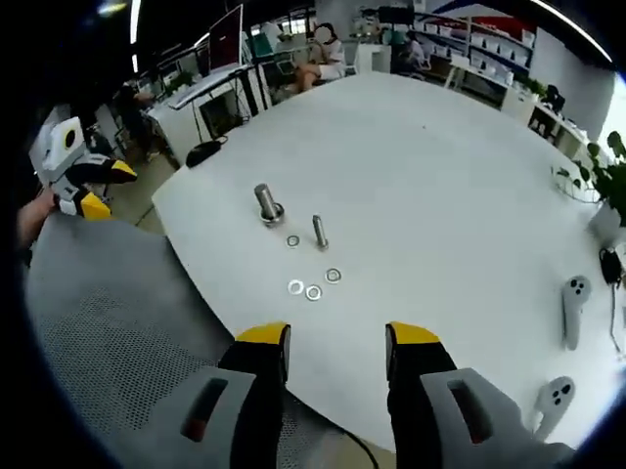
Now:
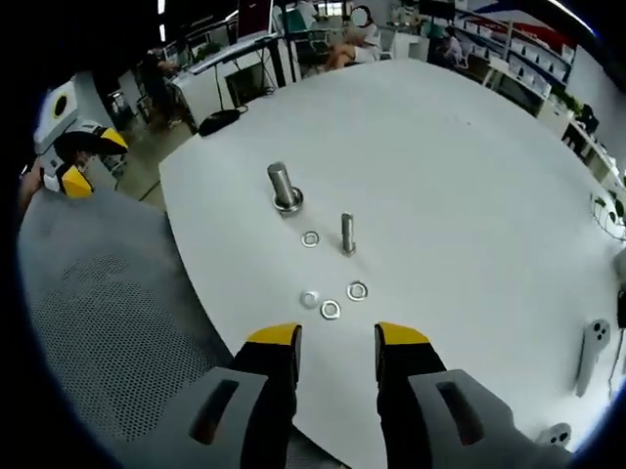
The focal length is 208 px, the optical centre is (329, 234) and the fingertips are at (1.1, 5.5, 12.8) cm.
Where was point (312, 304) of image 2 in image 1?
[298, 291]
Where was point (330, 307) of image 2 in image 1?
[313, 291]
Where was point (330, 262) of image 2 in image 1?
[309, 257]
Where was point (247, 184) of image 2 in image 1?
[235, 204]
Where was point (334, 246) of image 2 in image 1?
[311, 244]
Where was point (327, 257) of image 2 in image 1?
[306, 253]
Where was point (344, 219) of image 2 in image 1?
[315, 220]
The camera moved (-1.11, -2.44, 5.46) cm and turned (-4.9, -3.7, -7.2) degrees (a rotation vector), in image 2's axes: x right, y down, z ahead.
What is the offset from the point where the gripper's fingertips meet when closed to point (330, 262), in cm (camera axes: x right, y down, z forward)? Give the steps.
Match in image 1: (309, 257)
Lens distortion: small
Corrected for the turn = (309, 257) rotated by (4.9, 3.7, 7.2) degrees = (321, 237)
Disparity in y = 237 - 262 = -25 px
Pixels from centre = 237 - 234 = 3 px
Depth = (focal length * move down - pixels from centre * move ahead) / disparity = (208 * (-2.44) - 3 * 5.46) / (-25) = (-507.52 - 16.38) / (-25) = -523.9 / (-25) = 21.0 cm
Right of the camera = (x - centre x) * depth / focal length = (330 - 329) * 21.0 / 208 = 0.1 cm
Down from the camera = (y - centre y) * depth / focal length = (262 - 234) * 21.0 / 208 = 2.8 cm
Offset = (right, down, depth) - fingertips = (0.1, 2.8, 21.0) - (1.1, 5.5, 12.8) = (-1.0, -2.7, 8.2) cm
Is that point where the fingertips would close? no
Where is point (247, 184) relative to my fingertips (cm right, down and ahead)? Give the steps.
Match in image 1: (235, 204)
Lens distortion: small
Corrected for the turn = (235, 204) rotated by (4.9, 3.7, 7.2) degrees = (255, 176)
Disparity in x = 255 - 247 = 8 px, too small to triangulate
Depth by eye: about 28.4 cm
Right of the camera: about -12.0 cm
Down from the camera: about -7.5 cm
Offset = (right, down, depth) - fingertips = (-12.0, -7.5, 28.4) - (1.1, 5.5, 12.8) = (-13.1, -13.0, 15.6) cm
Is that point where the fingertips would close? no
